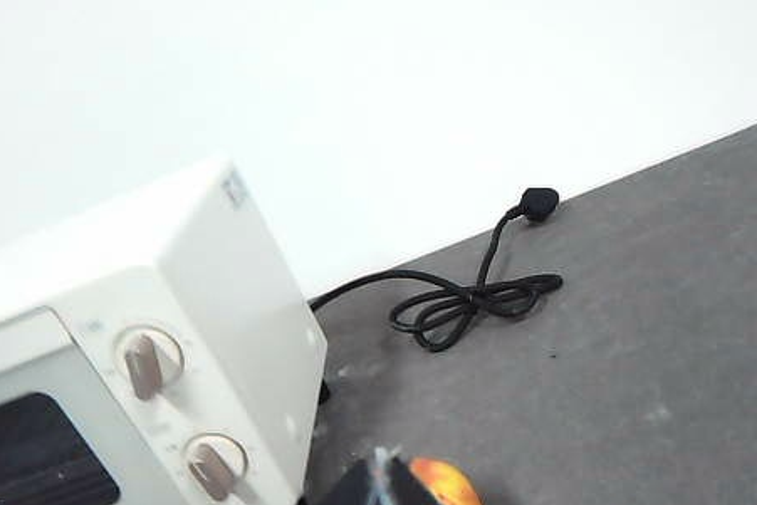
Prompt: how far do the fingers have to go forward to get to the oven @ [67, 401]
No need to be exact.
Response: 0.27 meters.

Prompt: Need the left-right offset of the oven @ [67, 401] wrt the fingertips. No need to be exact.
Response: Left 0.17 meters.

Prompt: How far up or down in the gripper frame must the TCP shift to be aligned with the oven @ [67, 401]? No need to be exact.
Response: Down 0.12 meters.

